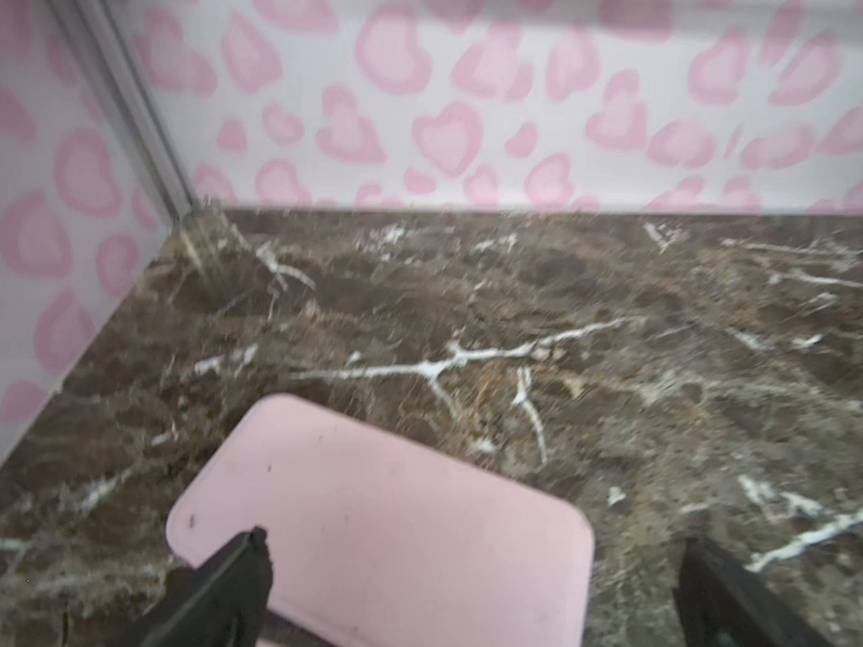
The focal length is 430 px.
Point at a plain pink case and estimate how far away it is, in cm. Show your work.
Pixel: (430, 564)
Endpoints: (196, 478), (582, 630)
Size in pixels = √((582 − 196)² + (630 − 478)²) = 415 px
Real size ≈ 20.1 cm
Depth = focal length × real size ÷ size in pixels = 430 × 20.1 ÷ 415 = 20.8 cm
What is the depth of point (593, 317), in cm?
35.4
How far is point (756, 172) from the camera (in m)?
0.484
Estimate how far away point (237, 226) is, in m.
0.426
